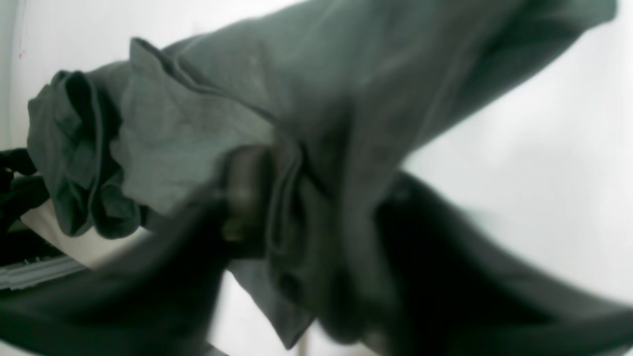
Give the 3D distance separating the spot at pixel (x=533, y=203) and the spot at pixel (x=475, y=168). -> ~22 mm
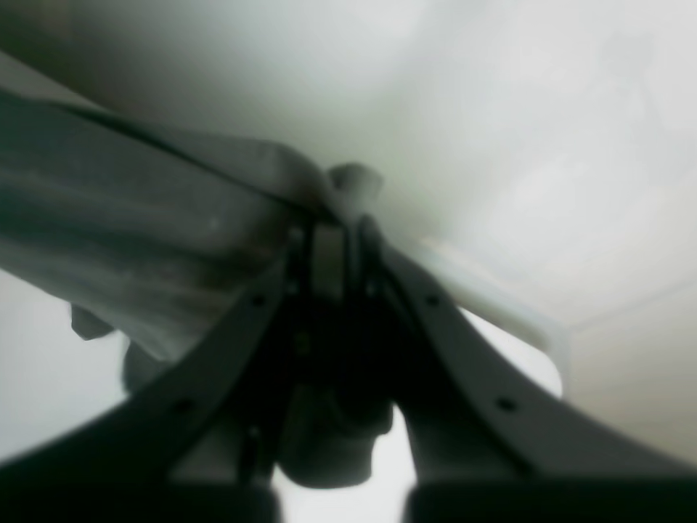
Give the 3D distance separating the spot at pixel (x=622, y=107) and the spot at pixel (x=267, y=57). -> ~443 mm
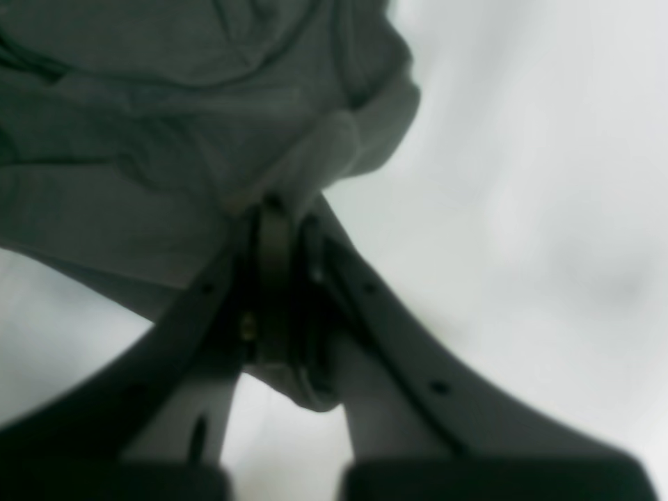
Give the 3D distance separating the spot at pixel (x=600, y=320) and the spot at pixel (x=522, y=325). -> ~31 mm
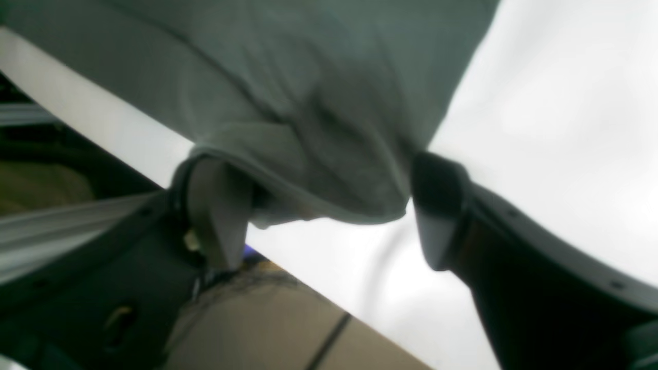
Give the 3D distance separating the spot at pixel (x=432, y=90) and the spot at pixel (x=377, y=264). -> ~111 mm
